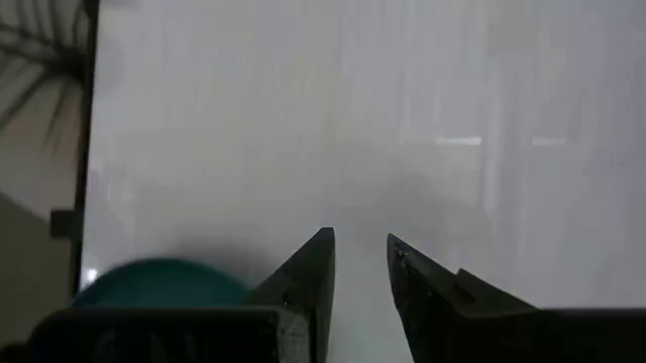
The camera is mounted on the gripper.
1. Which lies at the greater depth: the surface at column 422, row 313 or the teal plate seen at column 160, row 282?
the teal plate seen at column 160, row 282
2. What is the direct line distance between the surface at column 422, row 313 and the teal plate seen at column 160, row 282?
22 cm
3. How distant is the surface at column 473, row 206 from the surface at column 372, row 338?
10 cm
